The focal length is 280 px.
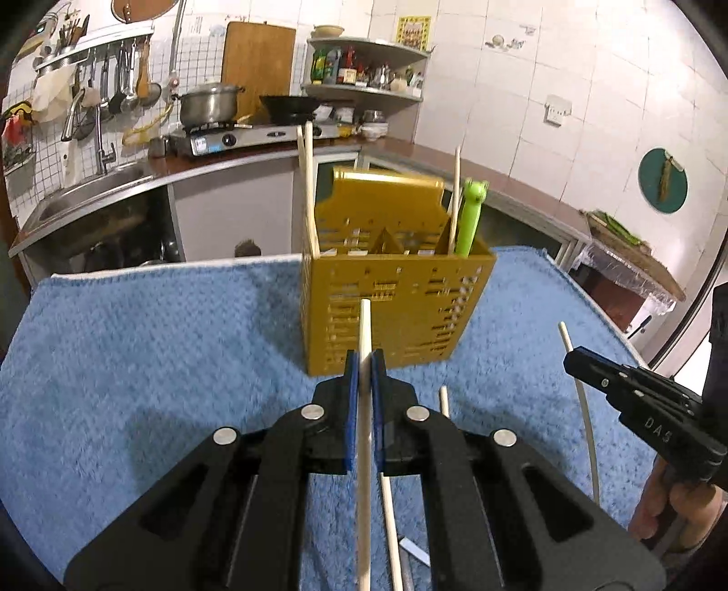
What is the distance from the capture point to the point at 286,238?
1309mm

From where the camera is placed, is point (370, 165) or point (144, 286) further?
point (370, 165)

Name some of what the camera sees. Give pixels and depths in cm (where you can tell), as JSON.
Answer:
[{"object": "pale chopstick", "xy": [365, 328]}, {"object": "blue towel", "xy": [159, 346], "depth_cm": 23.2}, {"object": "gold slotted holder", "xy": [396, 309], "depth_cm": 21.9}]

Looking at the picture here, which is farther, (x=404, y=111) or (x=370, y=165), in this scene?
(x=404, y=111)

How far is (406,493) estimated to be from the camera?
172 millimetres

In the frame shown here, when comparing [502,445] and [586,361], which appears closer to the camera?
[502,445]

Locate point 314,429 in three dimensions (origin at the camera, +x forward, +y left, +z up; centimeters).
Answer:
(7.4, 1.4, -4.1)

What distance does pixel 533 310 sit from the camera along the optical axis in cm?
38.5

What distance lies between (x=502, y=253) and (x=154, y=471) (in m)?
0.618

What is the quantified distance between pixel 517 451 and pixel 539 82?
5.634 ft

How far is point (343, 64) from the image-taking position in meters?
1.252

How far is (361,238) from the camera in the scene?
0.256 m

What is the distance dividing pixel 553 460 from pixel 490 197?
976 mm

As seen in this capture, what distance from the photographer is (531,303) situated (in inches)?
15.66

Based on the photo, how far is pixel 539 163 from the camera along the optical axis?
119.5 centimetres

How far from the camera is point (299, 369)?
25.1cm

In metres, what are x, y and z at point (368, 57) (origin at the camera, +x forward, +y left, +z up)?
(1.308, -0.032, 1.456)

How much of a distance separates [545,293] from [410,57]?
169.5 cm
